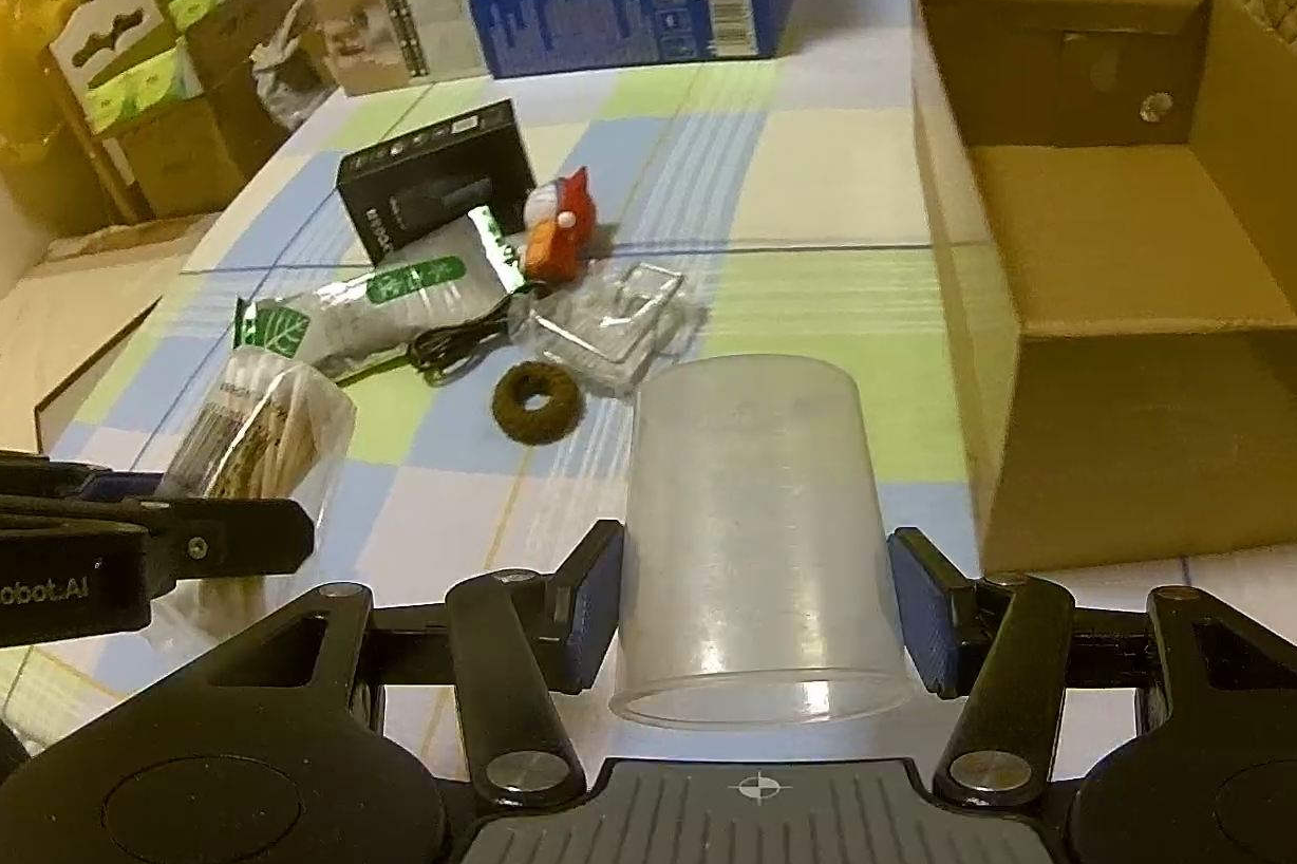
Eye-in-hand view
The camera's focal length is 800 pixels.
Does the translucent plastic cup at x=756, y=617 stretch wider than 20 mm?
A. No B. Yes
B
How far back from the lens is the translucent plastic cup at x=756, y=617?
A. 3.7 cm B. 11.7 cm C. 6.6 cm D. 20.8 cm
B
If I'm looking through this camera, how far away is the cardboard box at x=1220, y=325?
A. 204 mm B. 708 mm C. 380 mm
A
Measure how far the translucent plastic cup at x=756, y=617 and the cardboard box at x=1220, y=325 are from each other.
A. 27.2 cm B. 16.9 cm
B
